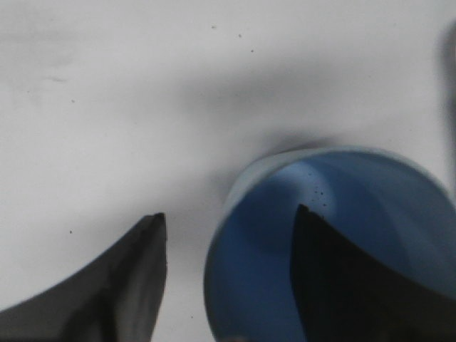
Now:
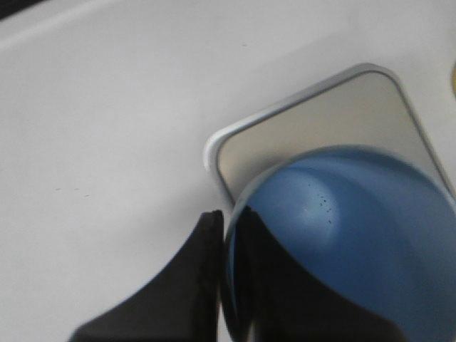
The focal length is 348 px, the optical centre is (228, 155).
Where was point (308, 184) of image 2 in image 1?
moved
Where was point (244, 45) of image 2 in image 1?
out of view
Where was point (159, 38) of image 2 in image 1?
out of view
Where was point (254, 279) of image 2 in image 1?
on the gripper
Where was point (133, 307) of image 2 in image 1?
on the gripper
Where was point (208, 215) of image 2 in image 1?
on the gripper
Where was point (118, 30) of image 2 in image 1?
out of view
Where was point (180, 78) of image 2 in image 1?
out of view
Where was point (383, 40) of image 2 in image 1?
out of view
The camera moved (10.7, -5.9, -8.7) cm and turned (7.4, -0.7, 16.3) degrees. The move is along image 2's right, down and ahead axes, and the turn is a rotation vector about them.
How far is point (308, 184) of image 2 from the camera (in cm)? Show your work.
Match in image 1: it moved, so can't triangulate
Depth ≈ 18.8 cm
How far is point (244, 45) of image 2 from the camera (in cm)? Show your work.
Match in image 1: out of view, so can't triangulate
Depth ≈ 27.8 cm
